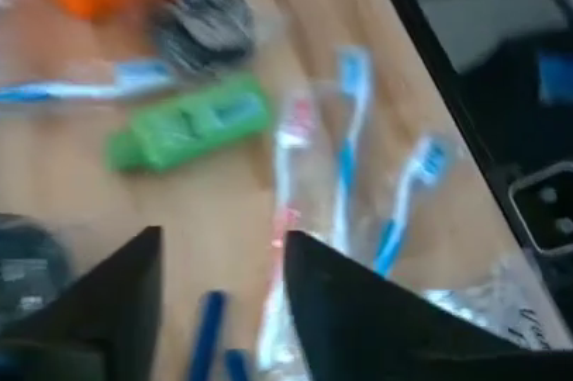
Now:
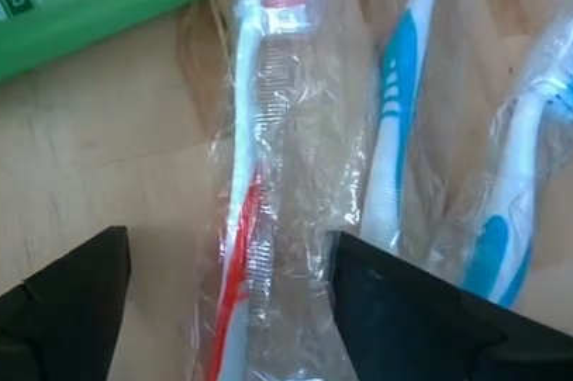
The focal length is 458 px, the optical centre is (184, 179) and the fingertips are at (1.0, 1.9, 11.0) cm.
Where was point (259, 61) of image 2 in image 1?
[288, 158]
